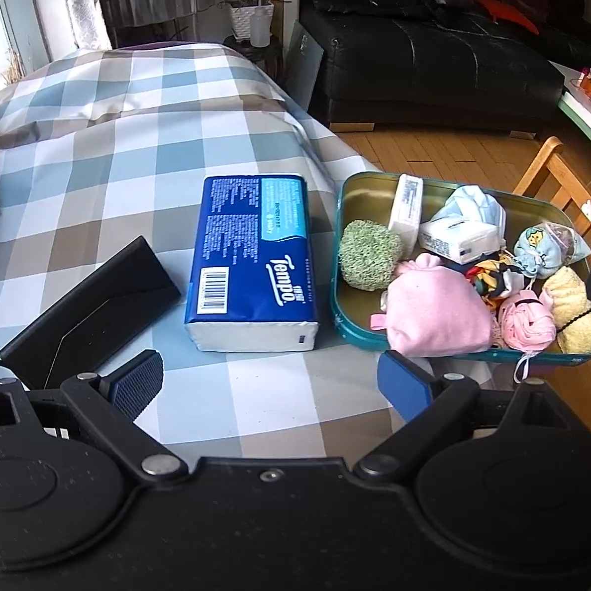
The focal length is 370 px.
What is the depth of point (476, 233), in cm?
30.6
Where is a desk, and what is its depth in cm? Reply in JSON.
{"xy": [70, 158], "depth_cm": 44.9}
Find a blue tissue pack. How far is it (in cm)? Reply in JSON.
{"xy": [254, 258], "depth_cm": 28.6}
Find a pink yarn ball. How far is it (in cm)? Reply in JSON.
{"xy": [525, 320], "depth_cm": 25.6}
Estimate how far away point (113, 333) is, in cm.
29.3
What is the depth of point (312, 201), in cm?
40.6
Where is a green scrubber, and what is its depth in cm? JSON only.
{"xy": [368, 255], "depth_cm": 31.1}
